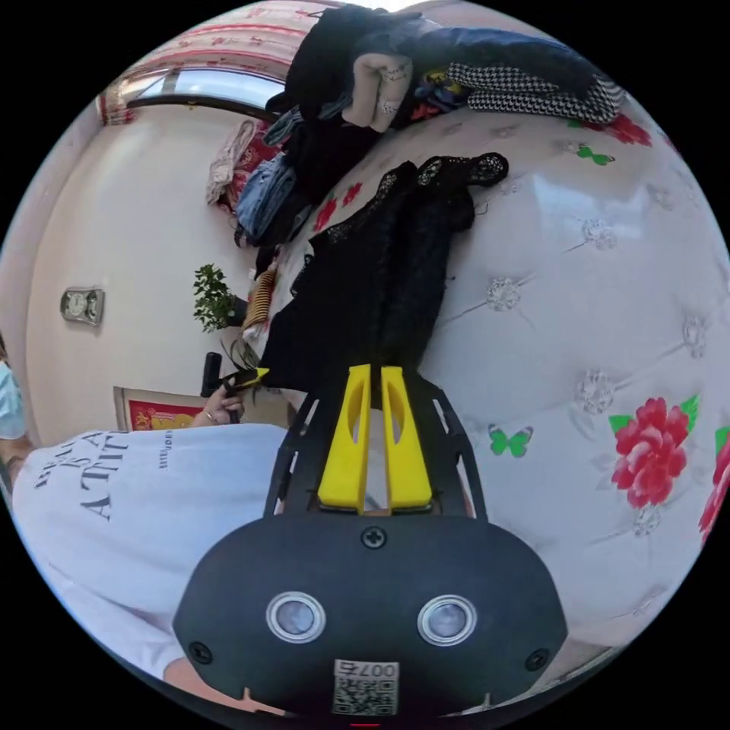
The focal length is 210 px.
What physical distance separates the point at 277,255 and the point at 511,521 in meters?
1.413

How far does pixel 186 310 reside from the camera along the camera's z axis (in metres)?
1.350

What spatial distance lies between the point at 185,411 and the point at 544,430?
2494 mm

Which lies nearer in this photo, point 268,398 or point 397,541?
point 397,541

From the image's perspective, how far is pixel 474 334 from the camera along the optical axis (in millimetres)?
208

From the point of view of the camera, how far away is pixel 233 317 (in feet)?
3.912

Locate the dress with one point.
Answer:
[372,281]

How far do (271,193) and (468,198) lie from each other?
82.3 cm

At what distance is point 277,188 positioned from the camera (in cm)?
60.5

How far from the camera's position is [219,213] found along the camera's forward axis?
4.000 ft

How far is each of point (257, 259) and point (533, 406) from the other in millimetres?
1672

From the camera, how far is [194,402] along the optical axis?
1.696m

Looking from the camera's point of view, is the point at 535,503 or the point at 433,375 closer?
the point at 535,503

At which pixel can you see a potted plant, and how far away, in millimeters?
(211, 296), 1140 millimeters

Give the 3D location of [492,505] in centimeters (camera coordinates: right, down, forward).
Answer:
(12.3, 12.9, 16.4)

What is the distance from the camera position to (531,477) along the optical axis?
0.144 metres

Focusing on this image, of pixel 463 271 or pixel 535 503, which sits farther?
pixel 463 271

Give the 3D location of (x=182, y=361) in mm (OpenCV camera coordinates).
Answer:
(-1586, -95, 1440)

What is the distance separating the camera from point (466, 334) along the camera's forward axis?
0.706 feet
